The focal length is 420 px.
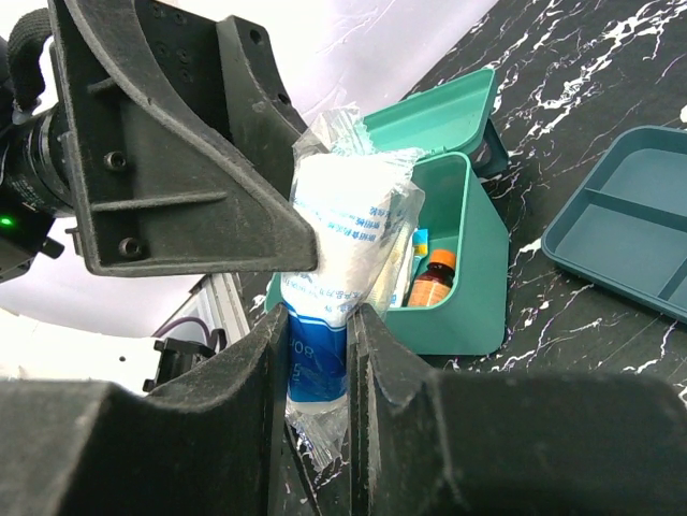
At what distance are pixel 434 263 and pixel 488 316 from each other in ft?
0.31

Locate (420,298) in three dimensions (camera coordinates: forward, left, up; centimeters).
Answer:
(42.4, -7.6, -3.6)

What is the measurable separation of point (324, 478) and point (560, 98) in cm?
51.1

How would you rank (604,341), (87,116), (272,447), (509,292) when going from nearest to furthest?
(272,447) < (87,116) < (604,341) < (509,292)

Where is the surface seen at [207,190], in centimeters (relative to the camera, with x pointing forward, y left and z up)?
(13.3, 4.3, 2.2)

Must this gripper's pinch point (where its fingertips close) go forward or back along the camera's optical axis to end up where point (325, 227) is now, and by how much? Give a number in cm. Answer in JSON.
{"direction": "back", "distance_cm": 3.2}

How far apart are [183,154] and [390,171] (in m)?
0.07

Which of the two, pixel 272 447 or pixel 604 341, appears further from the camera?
pixel 604 341

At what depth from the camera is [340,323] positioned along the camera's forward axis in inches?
5.02

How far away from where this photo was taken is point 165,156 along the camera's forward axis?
0.452 feet

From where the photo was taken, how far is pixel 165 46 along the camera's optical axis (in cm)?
16.0

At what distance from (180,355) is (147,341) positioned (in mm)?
39

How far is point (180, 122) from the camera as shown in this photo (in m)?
0.13

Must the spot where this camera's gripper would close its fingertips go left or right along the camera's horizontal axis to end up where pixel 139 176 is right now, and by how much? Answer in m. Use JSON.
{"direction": "left", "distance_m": 0.063}

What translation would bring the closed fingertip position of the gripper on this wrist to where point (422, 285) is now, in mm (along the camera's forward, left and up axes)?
(282, -88, -7)

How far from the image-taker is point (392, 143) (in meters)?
0.56

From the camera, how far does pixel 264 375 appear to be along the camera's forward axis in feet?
0.27

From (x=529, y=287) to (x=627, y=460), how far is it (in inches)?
16.27

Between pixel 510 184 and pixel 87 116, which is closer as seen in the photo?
pixel 87 116

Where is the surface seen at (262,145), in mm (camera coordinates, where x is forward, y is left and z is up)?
(176, 34, 48)

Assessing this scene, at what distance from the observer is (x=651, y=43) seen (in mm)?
464

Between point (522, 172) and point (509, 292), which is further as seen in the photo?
point (522, 172)

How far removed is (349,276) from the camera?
0.394 ft

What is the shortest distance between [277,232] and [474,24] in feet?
2.35

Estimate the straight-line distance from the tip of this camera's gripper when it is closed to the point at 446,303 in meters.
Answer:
0.18

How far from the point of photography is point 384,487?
0.06m

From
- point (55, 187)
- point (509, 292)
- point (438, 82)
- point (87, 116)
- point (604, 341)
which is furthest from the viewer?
point (438, 82)
